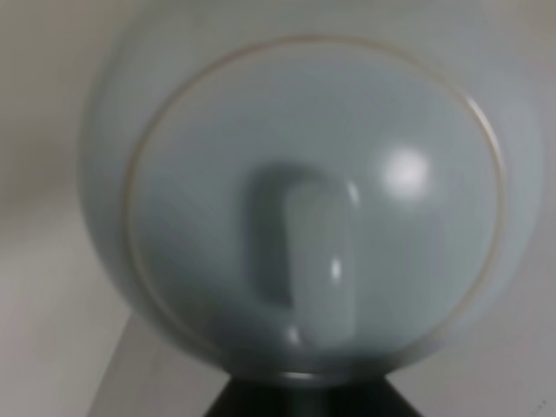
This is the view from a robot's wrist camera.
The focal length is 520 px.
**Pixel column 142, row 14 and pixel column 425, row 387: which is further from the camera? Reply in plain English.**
Pixel column 425, row 387 is more distant.

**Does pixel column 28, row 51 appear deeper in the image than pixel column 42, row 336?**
no

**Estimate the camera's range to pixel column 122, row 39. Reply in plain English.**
Depth: 0.185 meters.

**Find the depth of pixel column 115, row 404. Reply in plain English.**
I'd estimate 0.328 meters.

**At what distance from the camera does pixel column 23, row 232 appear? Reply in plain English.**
Close to 0.198 meters.

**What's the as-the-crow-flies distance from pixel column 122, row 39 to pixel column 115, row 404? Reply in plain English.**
Approximately 0.235 meters.

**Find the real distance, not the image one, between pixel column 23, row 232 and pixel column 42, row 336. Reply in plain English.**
approx 0.078 meters

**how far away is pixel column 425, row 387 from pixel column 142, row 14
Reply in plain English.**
0.225 meters or so.

